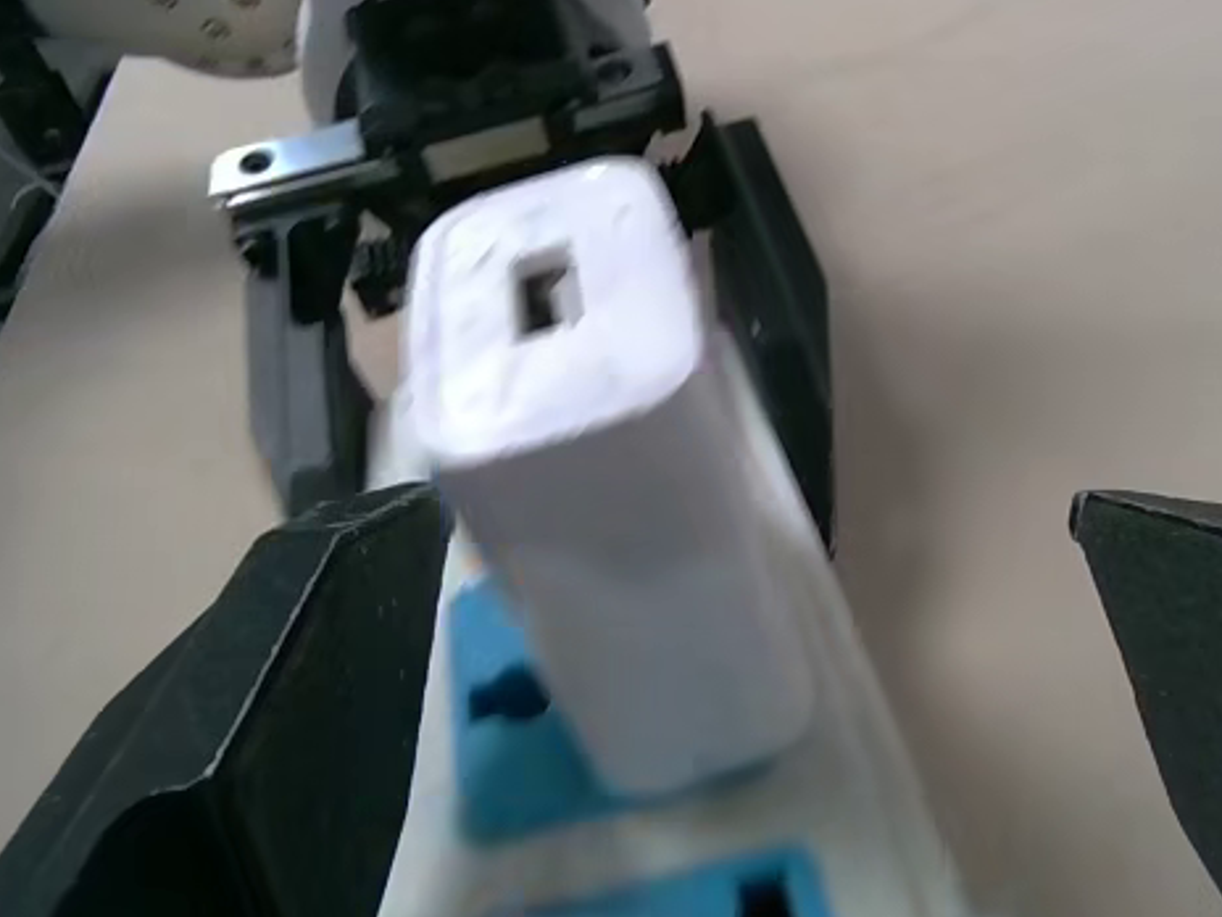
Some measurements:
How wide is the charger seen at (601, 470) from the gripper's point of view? approximately 1.1 inches
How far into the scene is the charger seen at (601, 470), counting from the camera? approximately 3.7 inches
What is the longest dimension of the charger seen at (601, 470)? approximately 2.8 inches
